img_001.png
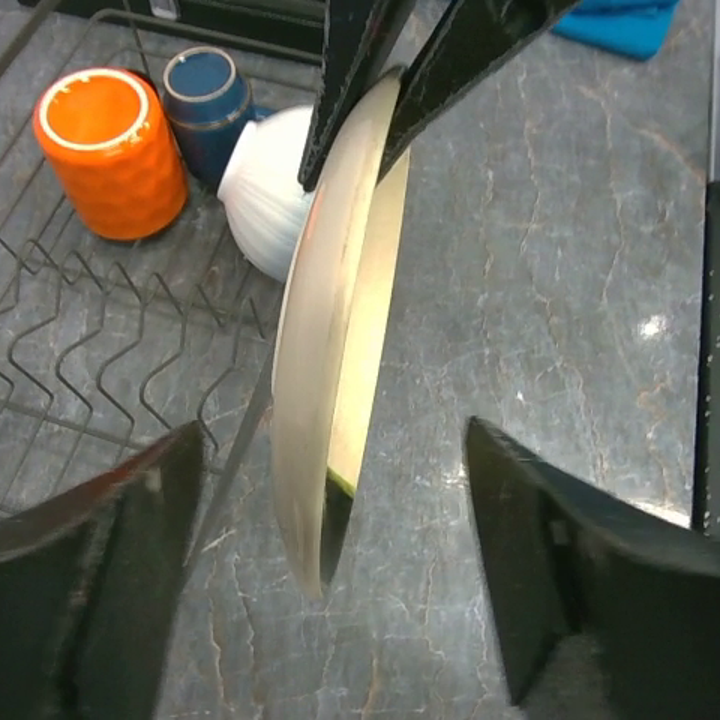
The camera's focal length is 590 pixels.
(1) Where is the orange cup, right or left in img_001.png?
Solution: left
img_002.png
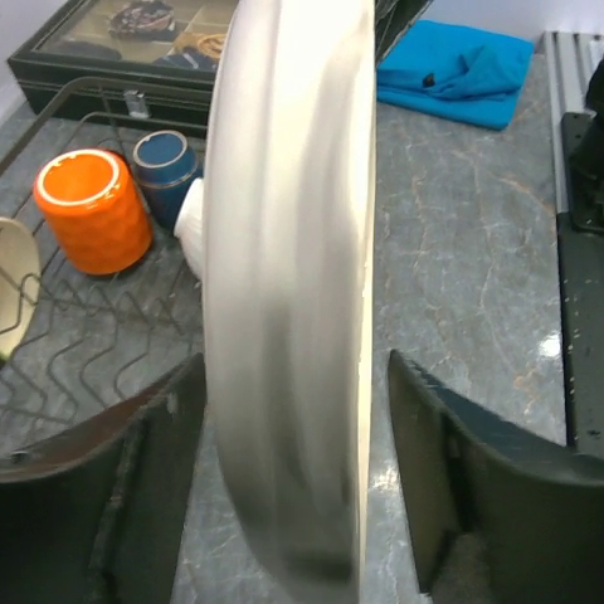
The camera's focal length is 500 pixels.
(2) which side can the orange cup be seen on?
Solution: left
